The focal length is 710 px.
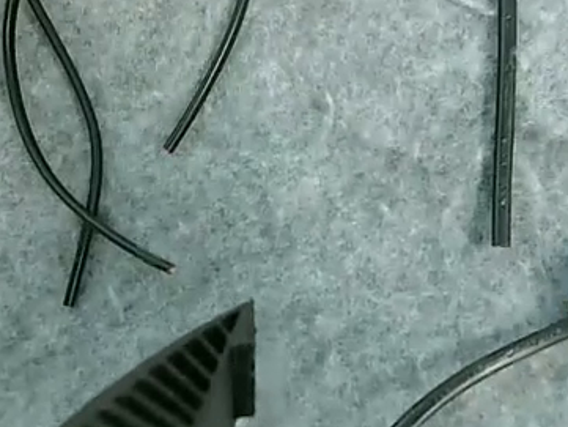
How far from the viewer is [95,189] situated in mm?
229

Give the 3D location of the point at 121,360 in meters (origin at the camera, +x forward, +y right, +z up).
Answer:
(0.224, -0.051, -0.046)

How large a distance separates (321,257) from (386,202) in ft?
0.085

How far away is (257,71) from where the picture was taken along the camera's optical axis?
0.745 ft

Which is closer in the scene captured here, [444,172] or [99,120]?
[444,172]

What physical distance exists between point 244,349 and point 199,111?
0.127 m

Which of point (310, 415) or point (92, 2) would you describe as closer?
point (310, 415)

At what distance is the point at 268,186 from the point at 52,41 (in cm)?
8.7

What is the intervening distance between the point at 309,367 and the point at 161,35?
0.117m

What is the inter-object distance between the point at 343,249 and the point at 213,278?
42 mm

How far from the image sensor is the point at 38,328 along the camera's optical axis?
0.760 ft

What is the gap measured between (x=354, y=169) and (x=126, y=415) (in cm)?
13.6

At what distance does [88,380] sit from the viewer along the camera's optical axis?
0.741 ft

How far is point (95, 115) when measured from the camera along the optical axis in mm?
235

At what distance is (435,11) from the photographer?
21.9 cm

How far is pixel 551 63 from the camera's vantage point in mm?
211

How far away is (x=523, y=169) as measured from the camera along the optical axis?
0.210 meters

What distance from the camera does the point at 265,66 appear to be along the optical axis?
0.227 metres

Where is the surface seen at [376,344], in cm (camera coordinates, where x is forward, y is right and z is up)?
(21.3, 2.8, -3.9)

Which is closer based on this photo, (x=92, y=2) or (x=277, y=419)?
(x=277, y=419)

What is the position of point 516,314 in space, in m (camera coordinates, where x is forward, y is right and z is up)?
(0.208, 0.068, -0.029)
